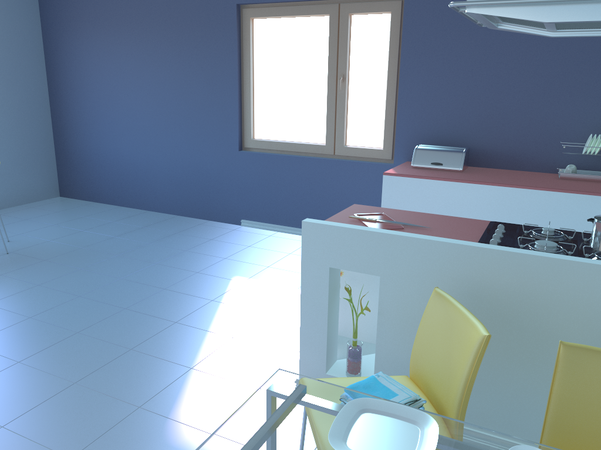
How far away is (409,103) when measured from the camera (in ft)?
13.1

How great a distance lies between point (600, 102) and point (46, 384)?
3.66m

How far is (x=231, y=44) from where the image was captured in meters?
4.57

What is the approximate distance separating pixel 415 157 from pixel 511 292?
2.09m

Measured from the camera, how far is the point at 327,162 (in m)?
4.43

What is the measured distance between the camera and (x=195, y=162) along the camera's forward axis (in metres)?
5.05

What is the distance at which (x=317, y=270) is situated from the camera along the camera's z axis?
2.15 metres

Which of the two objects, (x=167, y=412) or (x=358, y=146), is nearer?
(x=167, y=412)

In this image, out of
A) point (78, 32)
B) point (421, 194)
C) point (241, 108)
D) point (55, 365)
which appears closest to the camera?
point (55, 365)

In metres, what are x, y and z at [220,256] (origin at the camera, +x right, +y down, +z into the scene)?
(-0.63, 0.25, 4.10)

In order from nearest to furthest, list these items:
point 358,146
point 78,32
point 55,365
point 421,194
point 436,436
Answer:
point 436,436 → point 55,365 → point 421,194 → point 358,146 → point 78,32

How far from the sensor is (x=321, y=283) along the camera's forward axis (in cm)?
216

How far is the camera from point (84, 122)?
5.60 meters

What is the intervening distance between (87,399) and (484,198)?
99.9 inches

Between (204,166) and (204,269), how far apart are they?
1.50m

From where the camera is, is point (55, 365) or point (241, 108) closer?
point (55, 365)

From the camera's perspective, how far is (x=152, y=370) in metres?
2.50

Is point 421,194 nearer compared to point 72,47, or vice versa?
point 421,194

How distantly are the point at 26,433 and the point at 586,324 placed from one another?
2108mm

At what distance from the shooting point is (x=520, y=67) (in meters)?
3.60

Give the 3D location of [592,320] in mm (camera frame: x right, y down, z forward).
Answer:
(966, 315, 1722)

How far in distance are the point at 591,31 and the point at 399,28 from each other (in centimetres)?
210

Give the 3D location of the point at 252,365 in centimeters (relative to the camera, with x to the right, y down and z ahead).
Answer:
(-24, 69, 255)
